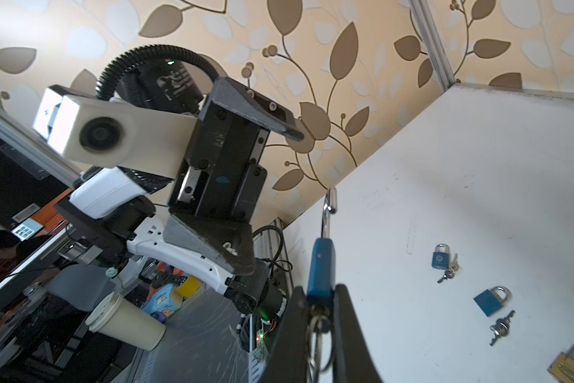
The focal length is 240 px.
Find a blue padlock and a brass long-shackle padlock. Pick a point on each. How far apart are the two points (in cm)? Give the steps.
Blue padlock: pixel (489, 300), depth ≈ 33.8 cm
Brass long-shackle padlock: pixel (568, 368), depth ≈ 25.6 cm
Difference in the image plane ≈ 3.6 cm
Depth difference = 33.8 - 25.6 = 8.2 cm
Distance = √(difference in the image plane² + depth difference²) = √(3.6² + 8.2²) = 9.0 cm
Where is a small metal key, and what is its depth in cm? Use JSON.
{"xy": [500, 327], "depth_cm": 31.5}
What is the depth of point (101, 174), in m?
0.346
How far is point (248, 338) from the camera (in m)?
0.536
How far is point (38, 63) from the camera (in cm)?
55.3
